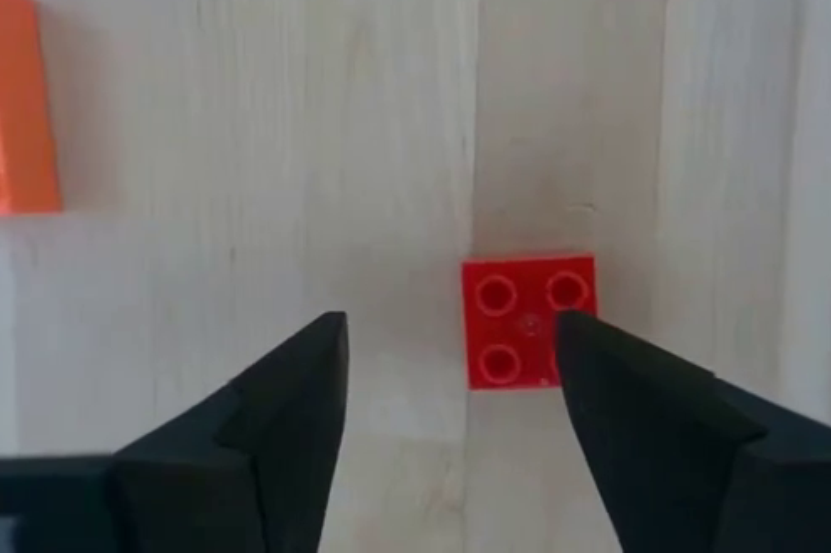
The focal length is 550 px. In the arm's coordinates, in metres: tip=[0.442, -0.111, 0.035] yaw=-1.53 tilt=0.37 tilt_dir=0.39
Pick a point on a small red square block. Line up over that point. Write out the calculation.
Small red square block: pixel (517, 289)
Going straight down, the gripper lands at: (459, 325)
Gap right in the picture: about 0.013 m
Gap up in the picture: about 0.008 m
Picture right, in the arm's axes = (cos(yaw), sin(yaw)) = (cos(-1.53), sin(-1.53)) = (0.041, -0.999)
Picture up, in the arm's axes = (-sin(yaw), cos(yaw)) = (0.999, 0.041)
Move = gap right * picture right + gap up * picture up = 0.013 * (0.041, -0.999) + 0.008 * (0.999, 0.041) = (0.009, -0.013) m
Target = tip + move = (0.442, -0.111) + (0.009, -0.013) = (0.451, -0.124) m
Distance to move = sqrt(0.009^2 + (-0.013)^2) = 0.016 m
Lined up before the move (within 0.02 m)? 0.016 < 0.02, so yes
